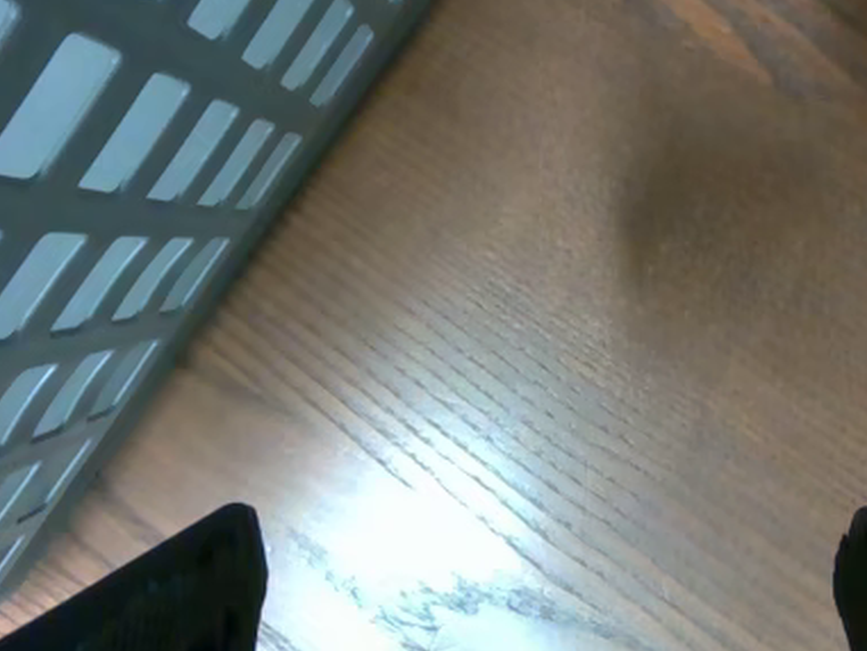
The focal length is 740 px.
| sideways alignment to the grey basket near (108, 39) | Left: 0.07 m |
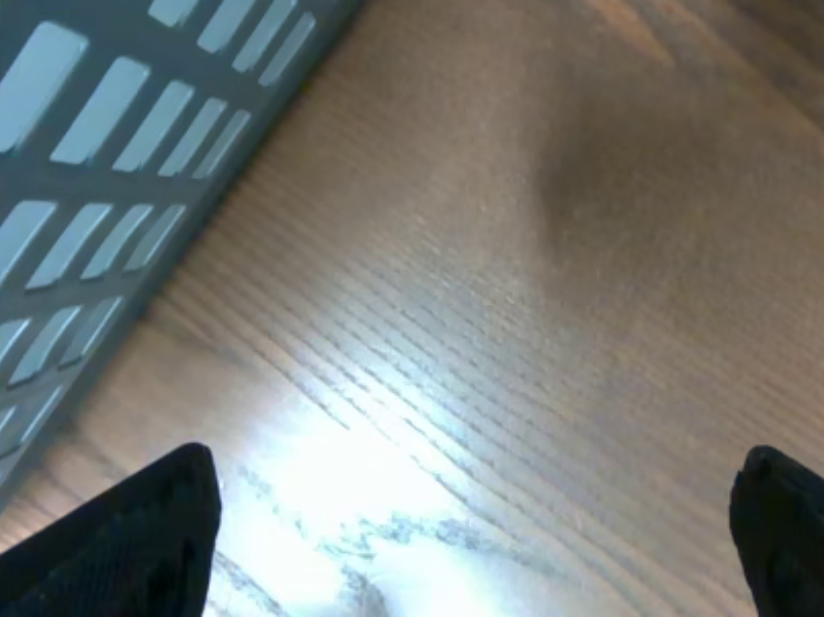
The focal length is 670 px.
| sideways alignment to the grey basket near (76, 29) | Left: 0.07 m |
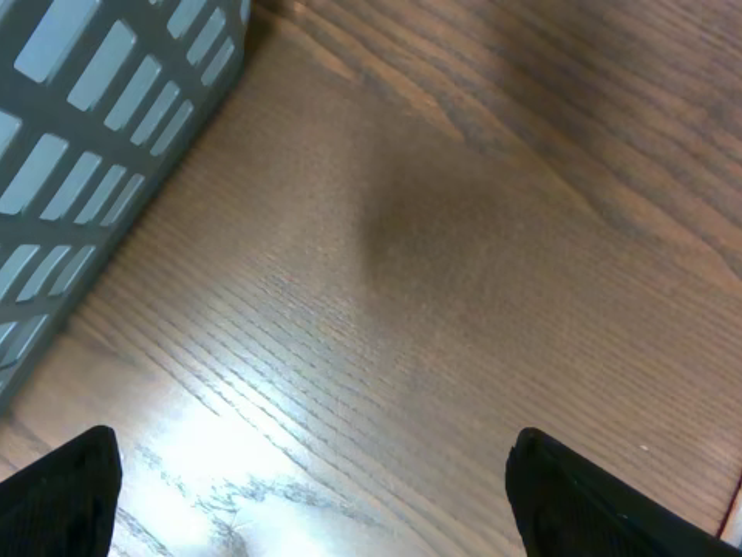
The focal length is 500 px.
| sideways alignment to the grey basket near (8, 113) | Left: 0.07 m |
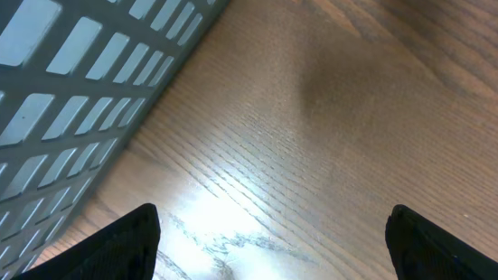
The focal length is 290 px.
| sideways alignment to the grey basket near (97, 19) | Left: 0.07 m |
